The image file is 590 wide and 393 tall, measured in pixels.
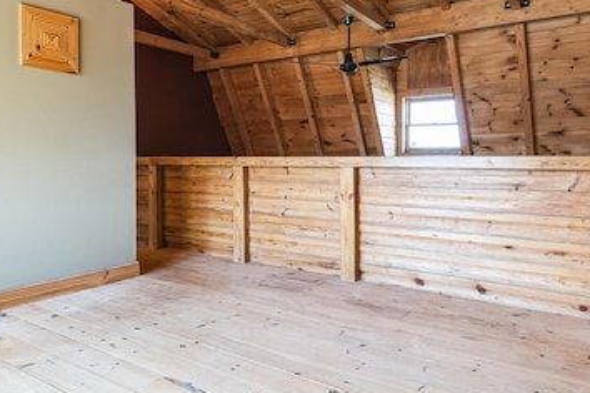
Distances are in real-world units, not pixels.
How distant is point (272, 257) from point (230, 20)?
325cm

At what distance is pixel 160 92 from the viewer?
691 centimetres

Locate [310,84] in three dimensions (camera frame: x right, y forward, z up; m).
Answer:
(0.21, 6.88, 1.66)

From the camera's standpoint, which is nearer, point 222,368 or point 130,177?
point 222,368

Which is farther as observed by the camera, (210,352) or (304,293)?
(304,293)

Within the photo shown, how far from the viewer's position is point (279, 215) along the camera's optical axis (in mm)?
4487

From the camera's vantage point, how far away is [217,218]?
4.92 m

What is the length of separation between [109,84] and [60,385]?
2.46 m

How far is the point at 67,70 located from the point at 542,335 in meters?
3.64

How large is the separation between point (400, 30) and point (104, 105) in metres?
3.61

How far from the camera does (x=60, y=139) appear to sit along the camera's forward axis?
344cm

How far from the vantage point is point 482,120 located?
617 centimetres

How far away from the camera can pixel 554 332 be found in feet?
9.60

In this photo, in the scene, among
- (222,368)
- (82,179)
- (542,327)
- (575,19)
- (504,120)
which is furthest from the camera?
(504,120)

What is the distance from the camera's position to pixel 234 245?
15.7ft

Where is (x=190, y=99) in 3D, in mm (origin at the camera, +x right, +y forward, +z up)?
(-1685, 7423, 1573)

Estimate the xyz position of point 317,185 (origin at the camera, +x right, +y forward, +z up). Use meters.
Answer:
(0.19, 4.24, 0.11)

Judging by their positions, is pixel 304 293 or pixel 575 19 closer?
pixel 304 293

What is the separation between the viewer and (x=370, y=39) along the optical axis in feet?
19.3

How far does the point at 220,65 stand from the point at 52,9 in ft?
12.7

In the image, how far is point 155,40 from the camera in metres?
6.53

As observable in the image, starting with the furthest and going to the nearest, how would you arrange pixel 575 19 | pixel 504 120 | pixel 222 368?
pixel 504 120 → pixel 575 19 → pixel 222 368

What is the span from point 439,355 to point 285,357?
0.80 m
